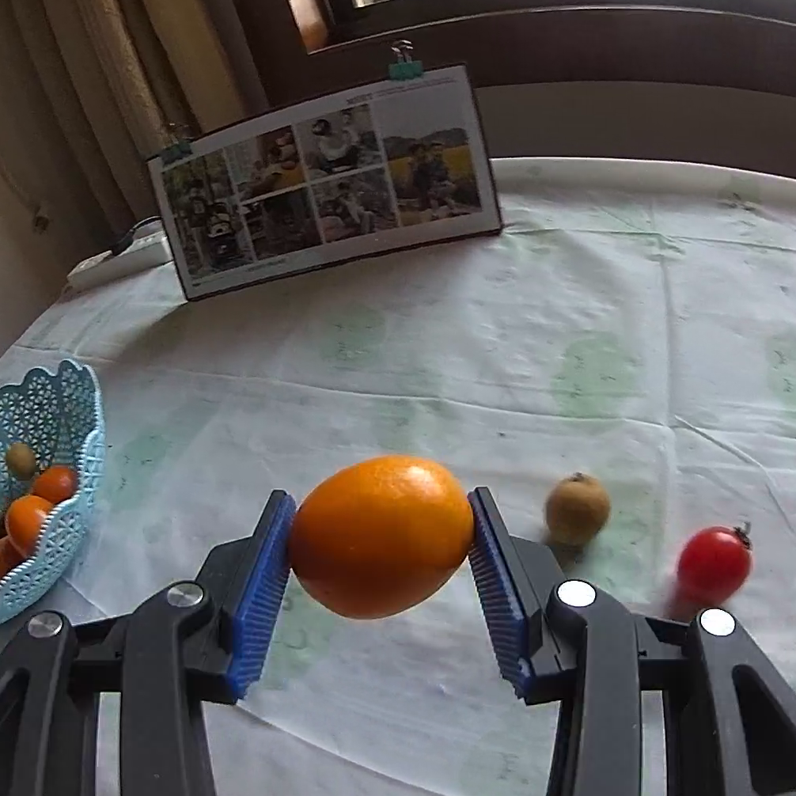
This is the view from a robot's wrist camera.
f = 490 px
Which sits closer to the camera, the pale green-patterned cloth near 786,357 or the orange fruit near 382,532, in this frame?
The orange fruit
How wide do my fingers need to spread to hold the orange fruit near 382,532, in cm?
Approx. 4.2 cm
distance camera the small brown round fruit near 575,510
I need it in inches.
Approx. 6.6 in
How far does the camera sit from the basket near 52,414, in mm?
Approx. 306 mm
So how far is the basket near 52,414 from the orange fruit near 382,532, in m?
Approx. 0.322 m
